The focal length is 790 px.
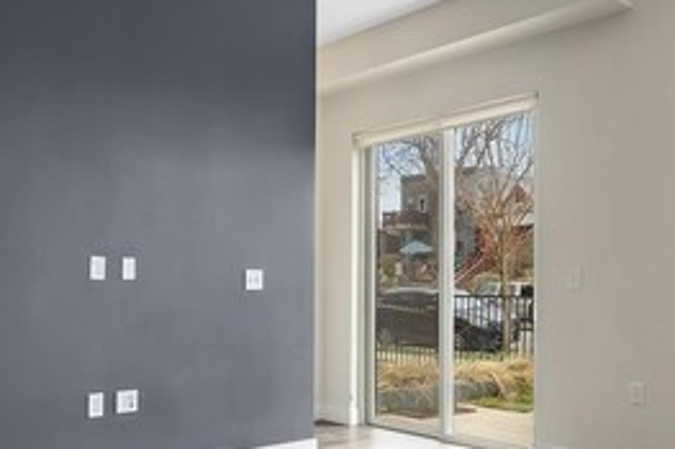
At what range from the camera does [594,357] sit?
444cm

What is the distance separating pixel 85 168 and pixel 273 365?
5.20ft

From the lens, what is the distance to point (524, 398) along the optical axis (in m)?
5.16

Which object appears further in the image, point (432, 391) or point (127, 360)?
point (432, 391)

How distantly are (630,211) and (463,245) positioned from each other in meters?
1.42

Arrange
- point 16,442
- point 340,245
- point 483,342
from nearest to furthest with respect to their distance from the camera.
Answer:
point 16,442, point 483,342, point 340,245

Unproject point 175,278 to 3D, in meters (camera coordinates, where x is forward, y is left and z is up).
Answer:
(4.42, 0.89, -0.31)

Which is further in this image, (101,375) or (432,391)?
(432,391)

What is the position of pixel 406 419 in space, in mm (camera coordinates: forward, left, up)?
(5860, -537, -1498)

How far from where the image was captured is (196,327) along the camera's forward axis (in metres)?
4.48

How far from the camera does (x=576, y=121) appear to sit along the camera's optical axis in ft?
15.2

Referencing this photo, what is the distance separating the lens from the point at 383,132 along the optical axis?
6.09 metres

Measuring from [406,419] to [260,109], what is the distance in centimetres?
259

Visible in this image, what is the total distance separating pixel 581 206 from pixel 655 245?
0.54 m

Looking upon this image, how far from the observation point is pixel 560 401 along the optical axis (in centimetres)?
460

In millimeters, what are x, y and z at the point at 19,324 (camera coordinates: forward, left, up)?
(3860, 1518, -495)

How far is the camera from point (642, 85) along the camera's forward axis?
4.31m

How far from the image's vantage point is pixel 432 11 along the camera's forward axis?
5.26 m

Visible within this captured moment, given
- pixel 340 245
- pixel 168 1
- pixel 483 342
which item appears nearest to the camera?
pixel 168 1

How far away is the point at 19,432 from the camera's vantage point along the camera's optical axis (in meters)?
3.82

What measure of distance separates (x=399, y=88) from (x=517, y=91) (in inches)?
44.4

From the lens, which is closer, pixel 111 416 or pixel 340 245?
pixel 111 416

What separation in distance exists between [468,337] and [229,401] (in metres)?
1.80
